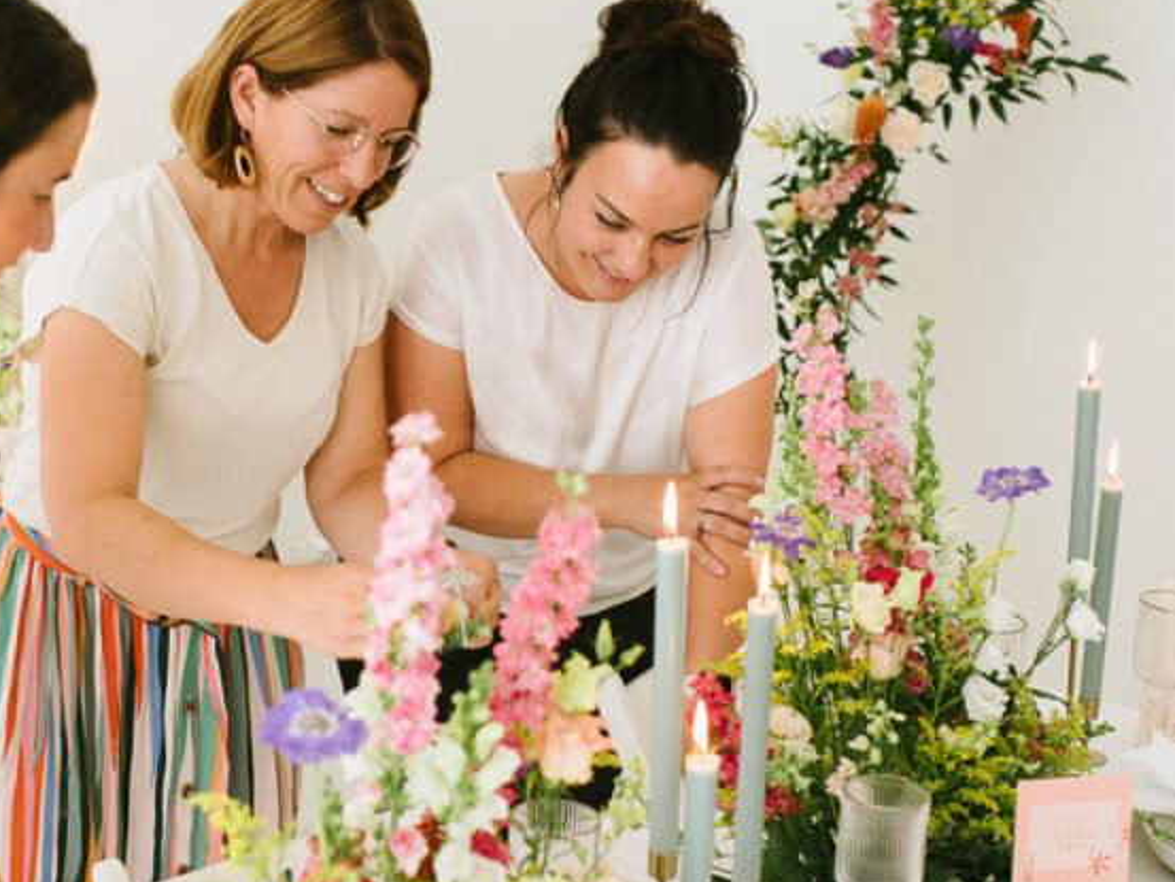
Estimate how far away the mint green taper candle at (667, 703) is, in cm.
107.5
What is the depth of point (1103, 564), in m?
1.631
